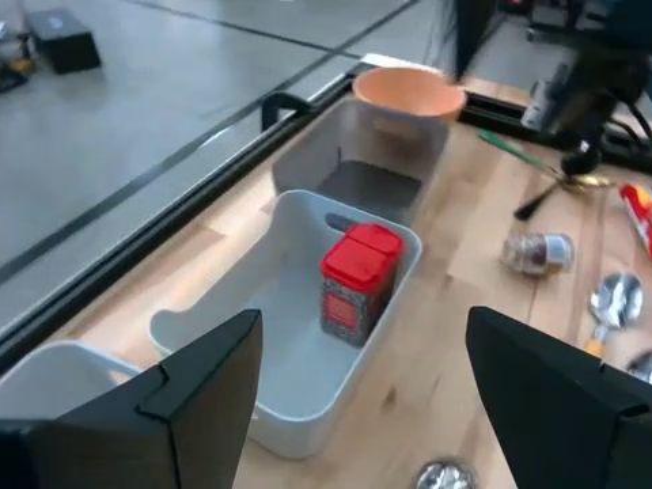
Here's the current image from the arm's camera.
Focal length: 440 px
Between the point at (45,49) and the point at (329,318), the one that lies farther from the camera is the point at (45,49).
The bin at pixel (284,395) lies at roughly 345 millimeters from the camera.
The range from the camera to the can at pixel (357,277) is 325 millimeters.
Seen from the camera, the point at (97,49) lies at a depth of 2858 millimeters.
